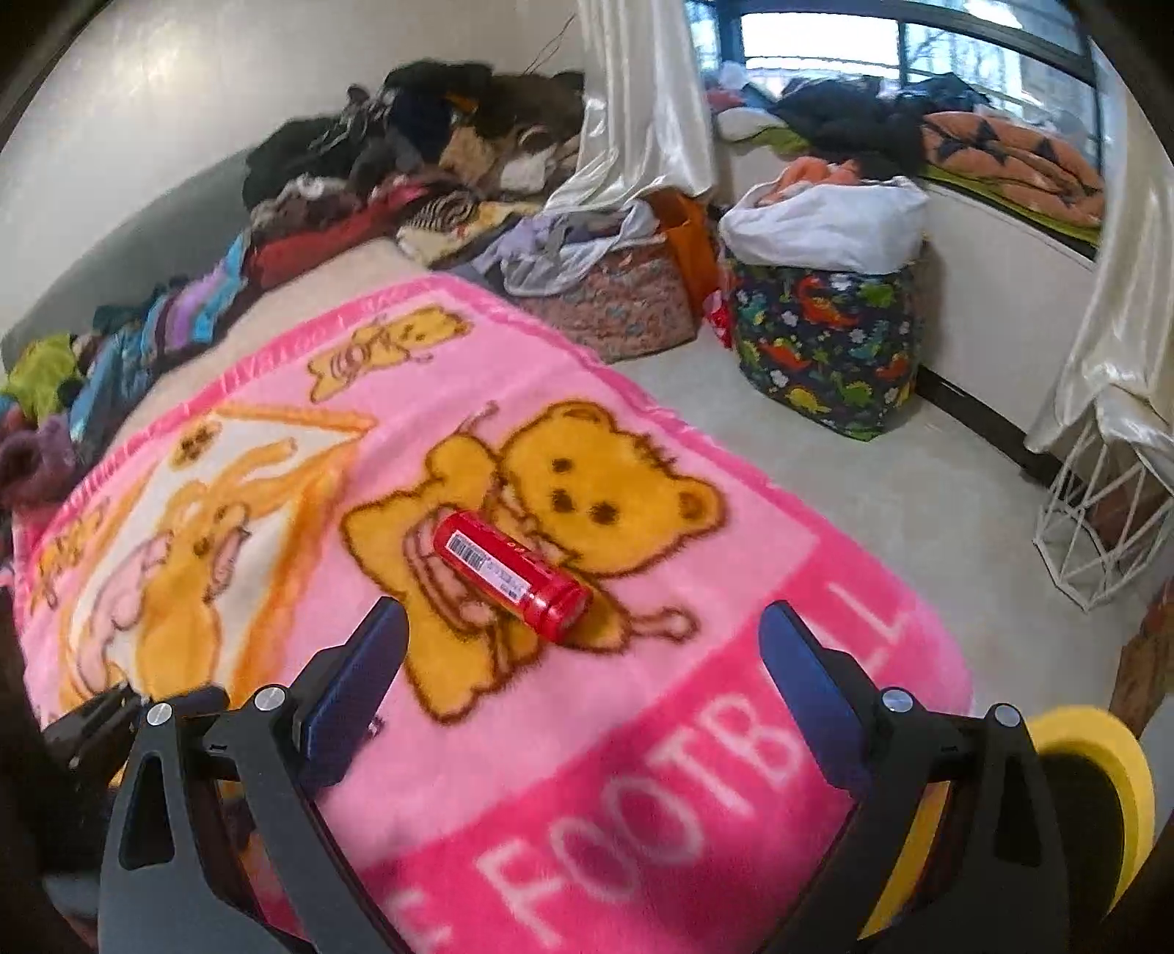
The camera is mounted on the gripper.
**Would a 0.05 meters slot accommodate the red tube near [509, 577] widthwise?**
yep

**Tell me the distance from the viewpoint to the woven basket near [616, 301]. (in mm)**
Its depth is about 1195 millimeters.

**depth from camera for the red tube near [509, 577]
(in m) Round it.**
Around 0.22 meters.

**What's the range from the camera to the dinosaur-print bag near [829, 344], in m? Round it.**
0.86 meters, roughly.

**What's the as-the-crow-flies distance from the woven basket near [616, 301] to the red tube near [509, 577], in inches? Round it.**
Best guess: 44 inches.

